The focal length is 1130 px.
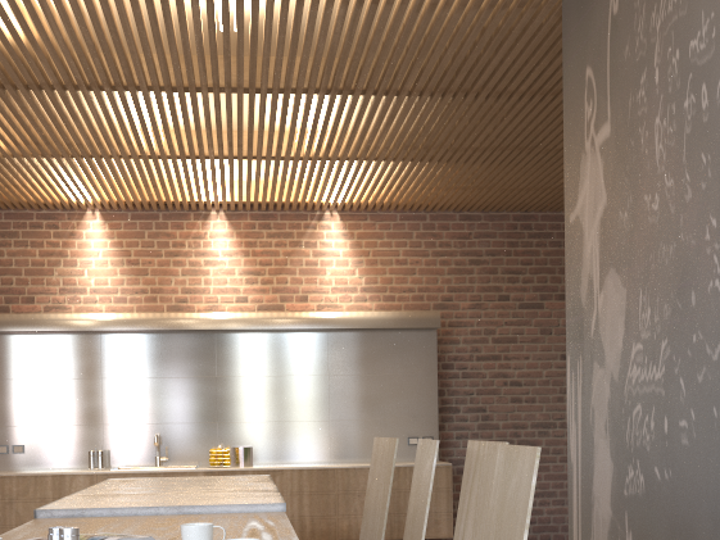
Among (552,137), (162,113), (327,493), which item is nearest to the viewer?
(162,113)

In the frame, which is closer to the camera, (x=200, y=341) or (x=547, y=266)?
(x=200, y=341)

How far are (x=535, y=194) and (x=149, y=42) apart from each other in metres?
4.88

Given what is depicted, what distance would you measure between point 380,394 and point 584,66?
17.9 feet

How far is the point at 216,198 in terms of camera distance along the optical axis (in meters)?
10.3

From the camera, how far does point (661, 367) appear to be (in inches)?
168

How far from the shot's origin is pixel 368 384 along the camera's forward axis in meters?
10.4

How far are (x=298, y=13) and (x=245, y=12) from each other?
0.74m

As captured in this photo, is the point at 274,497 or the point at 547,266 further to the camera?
the point at 547,266

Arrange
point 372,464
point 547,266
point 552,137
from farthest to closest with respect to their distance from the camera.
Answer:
point 547,266 → point 552,137 → point 372,464

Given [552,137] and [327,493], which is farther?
[327,493]

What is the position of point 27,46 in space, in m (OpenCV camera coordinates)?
(-1.77, -1.16, 6.32)

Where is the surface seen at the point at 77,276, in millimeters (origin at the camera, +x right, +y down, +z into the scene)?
(-2622, 74, 10643)

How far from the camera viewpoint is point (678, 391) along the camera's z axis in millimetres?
4102

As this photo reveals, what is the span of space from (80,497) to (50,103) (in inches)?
125

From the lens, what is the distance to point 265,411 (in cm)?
1024

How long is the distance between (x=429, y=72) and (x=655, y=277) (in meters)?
2.77

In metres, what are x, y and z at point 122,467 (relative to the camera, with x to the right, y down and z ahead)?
(-2.12, 1.75, 9.93)

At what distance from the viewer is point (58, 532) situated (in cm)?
273

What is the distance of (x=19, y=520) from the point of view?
926 cm

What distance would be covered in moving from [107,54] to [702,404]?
3.94 m

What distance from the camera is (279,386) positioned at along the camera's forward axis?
10.3 metres

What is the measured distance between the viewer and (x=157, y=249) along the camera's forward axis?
1075 centimetres
